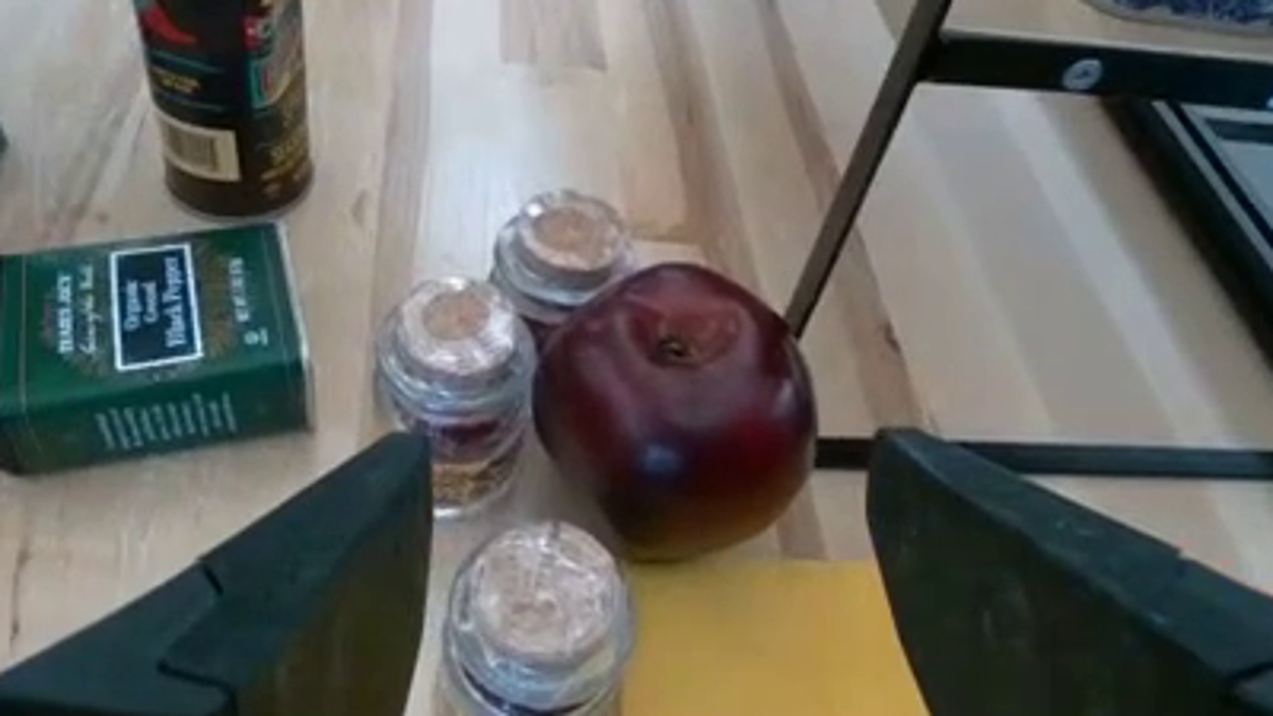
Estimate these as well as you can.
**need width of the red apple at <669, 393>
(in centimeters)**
6.1

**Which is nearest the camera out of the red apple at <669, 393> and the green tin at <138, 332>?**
red apple

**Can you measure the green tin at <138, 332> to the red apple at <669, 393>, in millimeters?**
139

